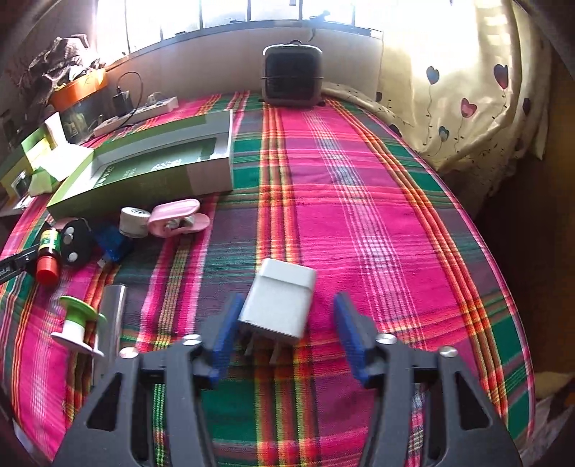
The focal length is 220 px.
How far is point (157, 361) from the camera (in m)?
0.062
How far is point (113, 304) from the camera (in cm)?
11.1
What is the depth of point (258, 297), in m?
0.106
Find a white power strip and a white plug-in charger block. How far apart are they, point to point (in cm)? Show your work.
White power strip: pixel (164, 106), depth ~ 39.7 cm
White plug-in charger block: pixel (276, 307), depth ~ 10.3 cm
Offset in the image plane ~ 45.5 cm
Depth offset = 39.7 - 10.3 = 29.4 cm
Distance = sqrt(offset in the image plane**2 + depth offset**2) = sqrt(45.5**2 + 29.4**2) = 54.2 cm
